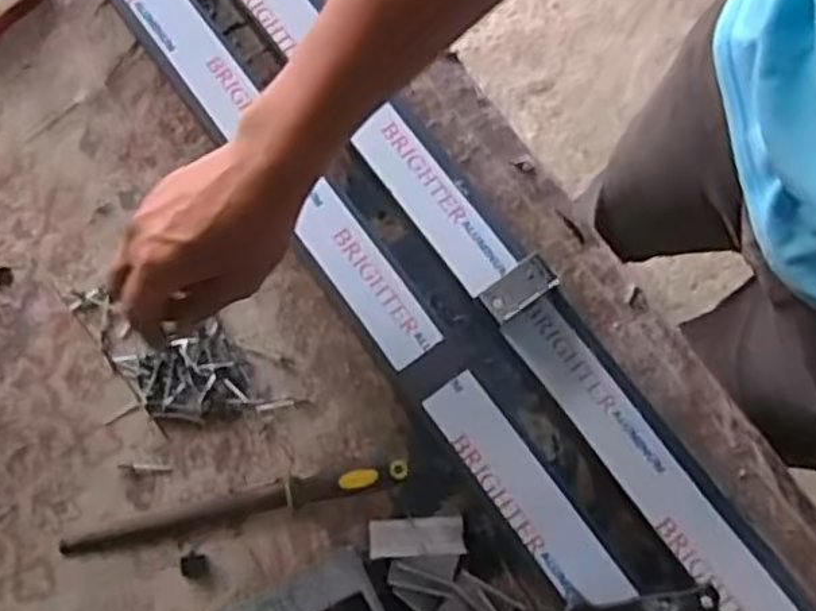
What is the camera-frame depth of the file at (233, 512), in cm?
54.2
